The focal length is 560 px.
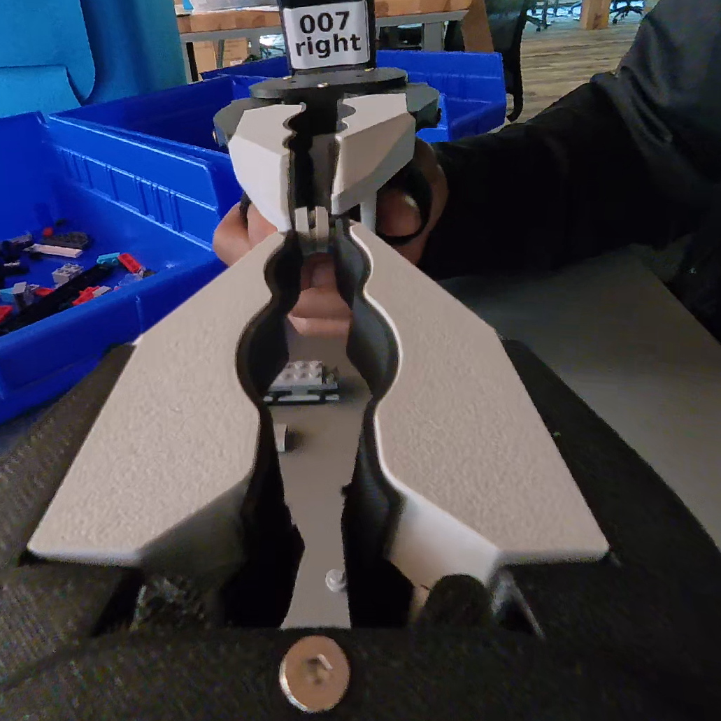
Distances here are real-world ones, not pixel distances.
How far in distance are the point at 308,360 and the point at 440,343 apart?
0.237 meters

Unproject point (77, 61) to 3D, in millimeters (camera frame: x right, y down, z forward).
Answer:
(-264, -280, 475)

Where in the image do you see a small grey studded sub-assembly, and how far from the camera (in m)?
[302, 378], 0.290 m

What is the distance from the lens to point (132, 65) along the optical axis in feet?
1.638

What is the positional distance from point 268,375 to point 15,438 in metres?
0.237

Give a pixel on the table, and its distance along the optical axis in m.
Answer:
(624, 349), 0.331 m

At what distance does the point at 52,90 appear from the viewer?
0.485m

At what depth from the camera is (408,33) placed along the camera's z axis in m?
2.455

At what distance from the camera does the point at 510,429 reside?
8.3 centimetres

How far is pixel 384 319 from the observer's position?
10.0cm

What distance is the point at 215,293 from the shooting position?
0.105m

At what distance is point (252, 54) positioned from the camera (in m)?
2.724

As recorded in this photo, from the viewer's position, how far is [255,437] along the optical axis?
3.12 inches

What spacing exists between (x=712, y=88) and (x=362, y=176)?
29.2 centimetres

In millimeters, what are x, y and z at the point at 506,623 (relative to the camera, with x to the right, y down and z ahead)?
(15, 28, 67)

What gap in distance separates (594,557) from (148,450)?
56 millimetres
